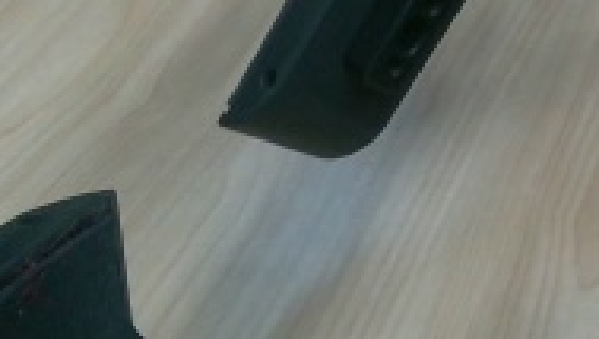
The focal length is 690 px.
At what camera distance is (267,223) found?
0.24 m

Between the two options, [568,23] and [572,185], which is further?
[568,23]

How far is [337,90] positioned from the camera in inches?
4.08

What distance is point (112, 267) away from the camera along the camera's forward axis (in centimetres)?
8.3

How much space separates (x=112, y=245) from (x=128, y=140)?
0.636ft

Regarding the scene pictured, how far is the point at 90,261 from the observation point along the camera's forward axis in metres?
0.08

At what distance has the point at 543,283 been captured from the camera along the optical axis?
21.2 centimetres

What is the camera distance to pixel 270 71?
0.334 feet

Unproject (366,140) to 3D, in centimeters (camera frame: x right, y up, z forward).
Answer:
(1.1, 0.5, 11.1)

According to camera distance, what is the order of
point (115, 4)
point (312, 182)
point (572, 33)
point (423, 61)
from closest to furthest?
1. point (423, 61)
2. point (312, 182)
3. point (572, 33)
4. point (115, 4)

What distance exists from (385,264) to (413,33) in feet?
0.43

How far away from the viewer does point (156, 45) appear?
29.9cm

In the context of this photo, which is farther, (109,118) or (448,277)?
(109,118)

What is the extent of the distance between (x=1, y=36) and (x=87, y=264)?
0.27m

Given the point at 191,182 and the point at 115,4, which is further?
the point at 115,4

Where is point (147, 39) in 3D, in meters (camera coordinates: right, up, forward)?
(-0.062, 0.054, 0.302)

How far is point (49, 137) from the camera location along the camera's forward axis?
279 mm

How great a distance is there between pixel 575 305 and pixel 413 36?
138 mm

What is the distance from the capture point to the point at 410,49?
10.4cm

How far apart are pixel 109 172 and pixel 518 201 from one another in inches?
5.85

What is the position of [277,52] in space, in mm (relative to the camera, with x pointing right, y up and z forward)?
(-3, 17, 101)

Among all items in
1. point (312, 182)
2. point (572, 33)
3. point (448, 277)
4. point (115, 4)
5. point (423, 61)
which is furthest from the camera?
point (115, 4)

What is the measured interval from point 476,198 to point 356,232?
0.143ft
